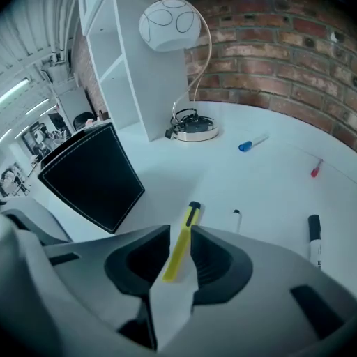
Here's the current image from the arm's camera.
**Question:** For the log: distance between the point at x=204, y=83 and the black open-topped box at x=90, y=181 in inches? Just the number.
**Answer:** 19.7

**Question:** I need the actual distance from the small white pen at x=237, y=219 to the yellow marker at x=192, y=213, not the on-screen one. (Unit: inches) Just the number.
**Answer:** 2.3

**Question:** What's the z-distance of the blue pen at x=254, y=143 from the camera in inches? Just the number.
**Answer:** 8.8

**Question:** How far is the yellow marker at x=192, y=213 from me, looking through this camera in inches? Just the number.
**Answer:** 5.3

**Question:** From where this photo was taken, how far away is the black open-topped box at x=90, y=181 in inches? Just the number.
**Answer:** 3.5

